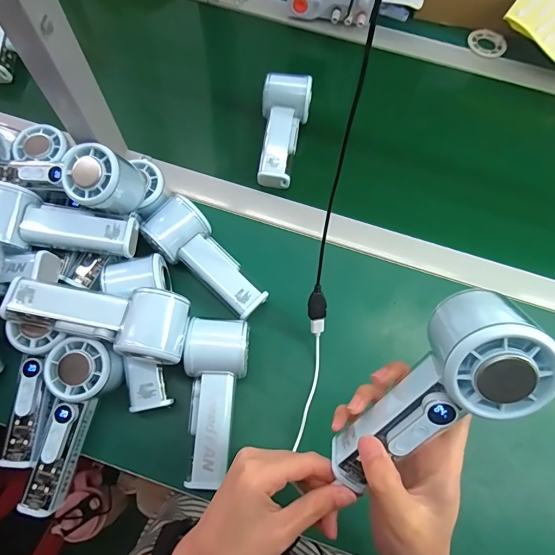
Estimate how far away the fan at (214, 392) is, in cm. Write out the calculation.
Opposite edges: (217, 320), (206, 489)
Physical size ≈ 16.0 cm
Apparent size = √((217 − 206)² + (489 − 320)²) = 169 px
Focal length ≈ 390 px
Distance = focal length × physical size / apparent size = 390 × 16.0 / 169 = 36.9 cm
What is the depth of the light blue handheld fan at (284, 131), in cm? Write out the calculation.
Opposite edges: (288, 74), (279, 189)
Physical size ≈ 14.4 cm
Apparent size = √((288 − 279)² + (189 − 74)²) = 115 px
Distance = focal length × physical size / apparent size = 390 × 14.4 / 115 = 48.8 cm
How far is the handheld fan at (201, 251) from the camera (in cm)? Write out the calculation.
Opposite edges: (157, 209), (255, 310)
Physical size ≈ 15.1 cm
Apparent size = √((255 − 157)² + (310 − 209)²) = 141 px
Distance = focal length × physical size / apparent size = 390 × 15.1 / 141 = 41.8 cm
